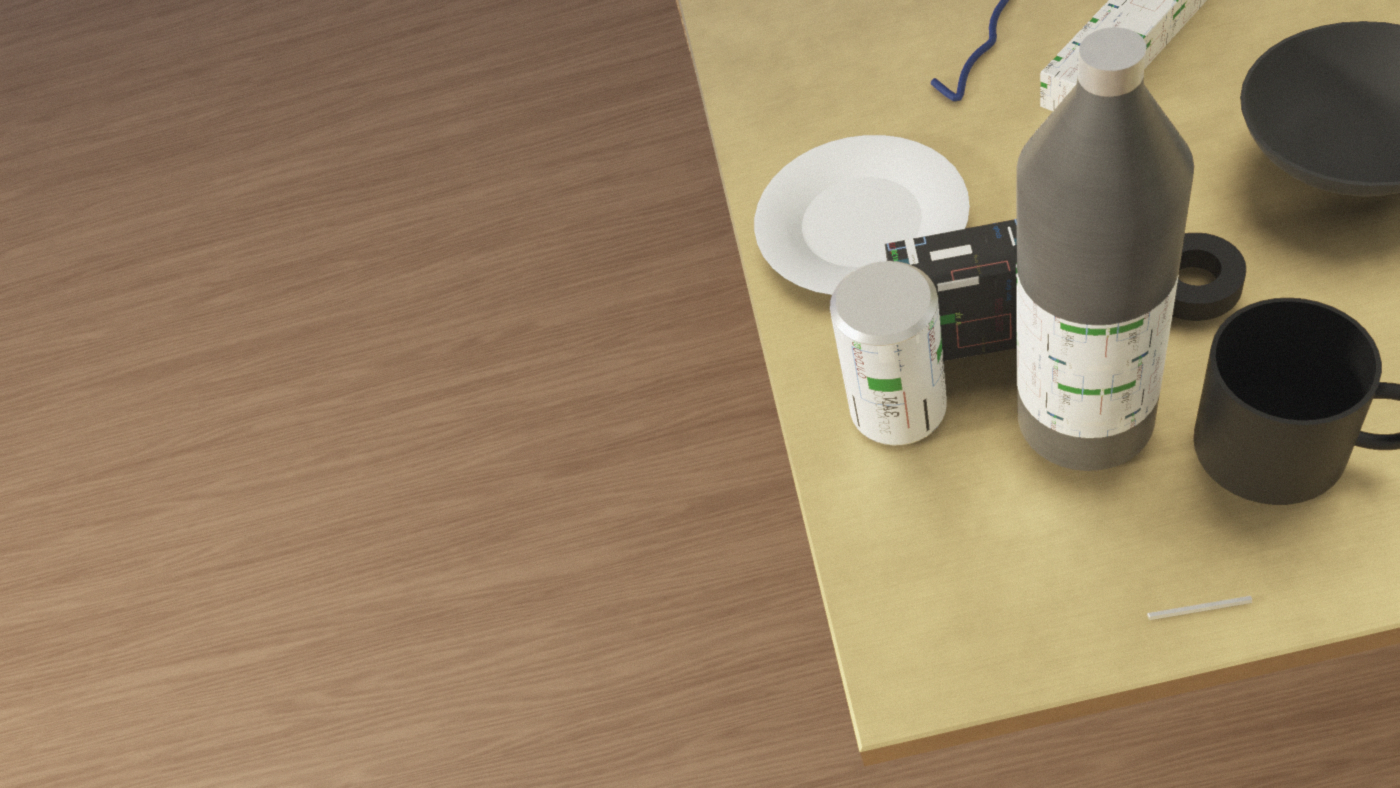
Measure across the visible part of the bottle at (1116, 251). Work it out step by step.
Physical size ≈ 8.5 cm
Edge pixels: (1017, 236), (1179, 261)
Apparent size = √((1179 - 1017)² + (261 - 236)²) = 164 px
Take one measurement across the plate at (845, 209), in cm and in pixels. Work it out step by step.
Physical size ≈ 16.1 cm
Edge pixels: (761, 251), (946, 160)
Apparent size = √((946 - 761)² + (251 - 160)²) = 206 px
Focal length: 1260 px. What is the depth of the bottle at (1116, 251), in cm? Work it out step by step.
Distance from the camera = focal length × physical size / apparent size = 1260 × 8.5 / 164 = 65.3 cm
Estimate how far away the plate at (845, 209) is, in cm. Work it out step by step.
Distance from the camera = focal length × physical size / apparent size = 1260 × 16.1 / 206 = 98.5 cm
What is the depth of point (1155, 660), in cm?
73.5
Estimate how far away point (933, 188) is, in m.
0.965
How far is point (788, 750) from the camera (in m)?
1.621
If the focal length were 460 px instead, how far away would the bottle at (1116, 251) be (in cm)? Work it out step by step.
Distance from the camera = focal length × physical size / apparent size = 460 × 8.5 / 164 = 23.8 cm
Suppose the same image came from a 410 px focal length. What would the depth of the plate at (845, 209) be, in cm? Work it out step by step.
Distance from the camera = focal length × physical size / apparent size = 410 × 16.1 / 206 = 32.0 cm
